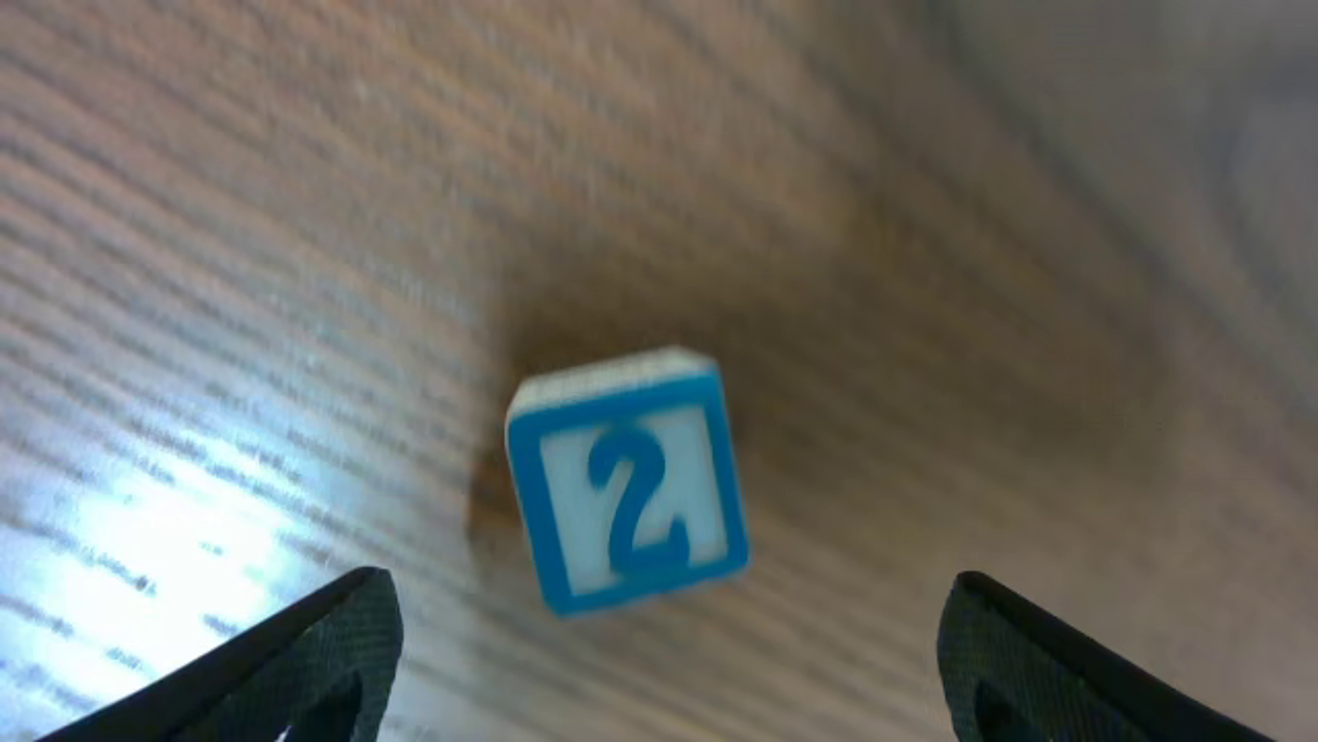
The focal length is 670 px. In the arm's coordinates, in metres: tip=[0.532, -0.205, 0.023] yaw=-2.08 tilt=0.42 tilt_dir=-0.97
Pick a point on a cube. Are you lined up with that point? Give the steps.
Cube: pixel (620, 440)
Spot straight below the gripper: (657, 608)
Gap right in the picture ≈ -0.006 m
Gap up in the picture ≈ 0.024 m
Picture right, in the arm's axes = (cos(yaw), sin(yaw)) = (cos(-2.08), sin(-2.08)) = (-0.487, -0.873)
Picture up, in the arm's axes = (-sin(yaw), cos(yaw)) = (0.873, -0.487)
Move = gap right × picture right + gap up × picture up = -0.006 × (-0.487, -0.873) + 0.024 × (0.873, -0.487) = (0.024, -0.006) m
Goal = tip + move = (0.532, -0.205) + (0.024, -0.006) = (0.556, -0.211) m
Length of the move = √(0.024² + (-0.006)²) = 0.025 m
Lined up (within 0.02 m)? 0.025 ≥ 0.02, so no
